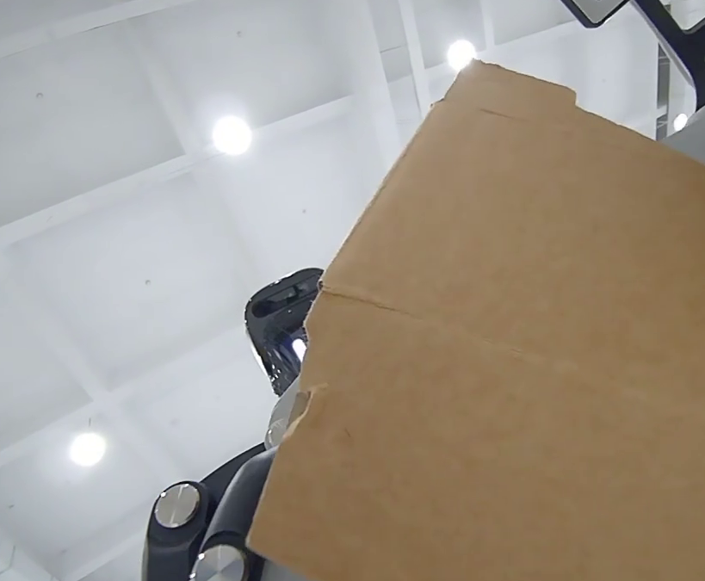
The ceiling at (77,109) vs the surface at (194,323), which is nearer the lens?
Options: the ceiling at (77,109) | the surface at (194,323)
the ceiling at (77,109)
